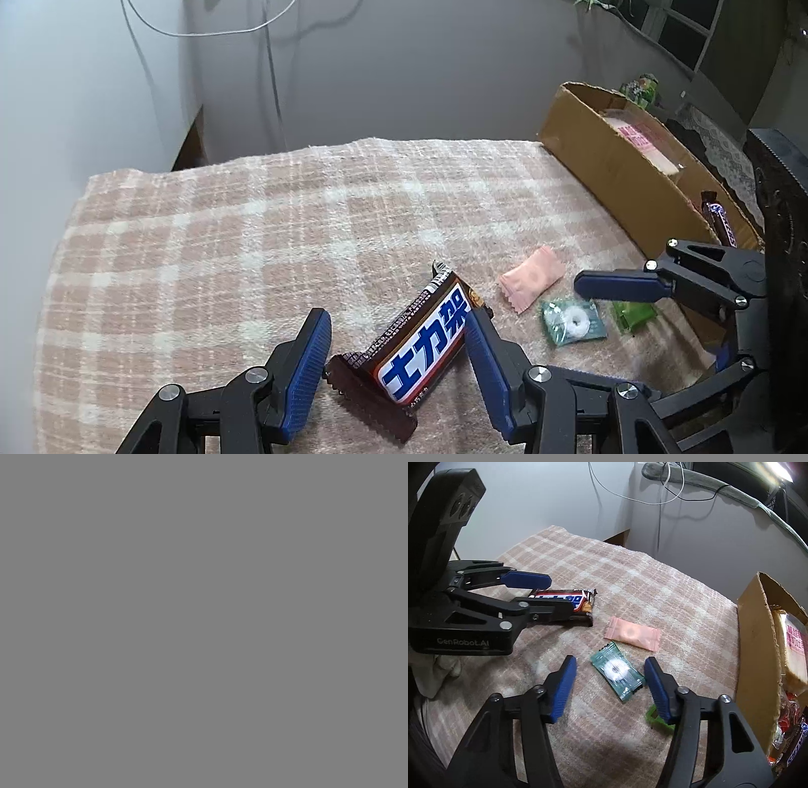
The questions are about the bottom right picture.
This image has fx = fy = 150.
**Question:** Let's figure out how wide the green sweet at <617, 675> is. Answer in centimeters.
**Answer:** 2.2 cm

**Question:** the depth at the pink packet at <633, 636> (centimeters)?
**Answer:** 13.1 cm

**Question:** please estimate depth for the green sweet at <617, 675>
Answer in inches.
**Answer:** 4.4 in

